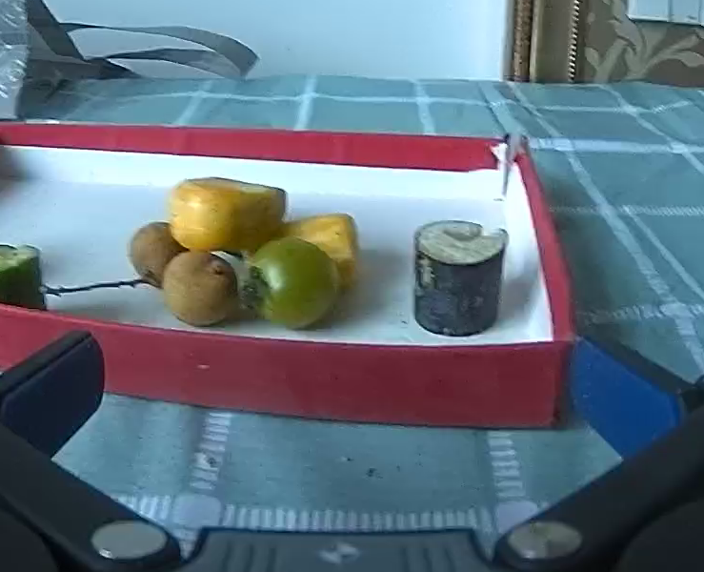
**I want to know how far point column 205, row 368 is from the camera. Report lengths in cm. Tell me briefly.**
Along the camera's viewing axis, point column 205, row 368 is 21.6 centimeters out.

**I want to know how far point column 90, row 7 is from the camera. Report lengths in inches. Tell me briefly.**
Measured from the camera, point column 90, row 7 is 28.5 inches away.

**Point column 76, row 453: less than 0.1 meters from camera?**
No.

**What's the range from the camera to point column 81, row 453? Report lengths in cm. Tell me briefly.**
The estimated depth of point column 81, row 453 from the camera is 20.9 centimeters.

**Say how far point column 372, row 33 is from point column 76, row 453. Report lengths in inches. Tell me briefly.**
The real-world distance between point column 372, row 33 and point column 76, row 453 is approximately 25.1 inches.

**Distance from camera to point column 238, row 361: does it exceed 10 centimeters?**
Yes.

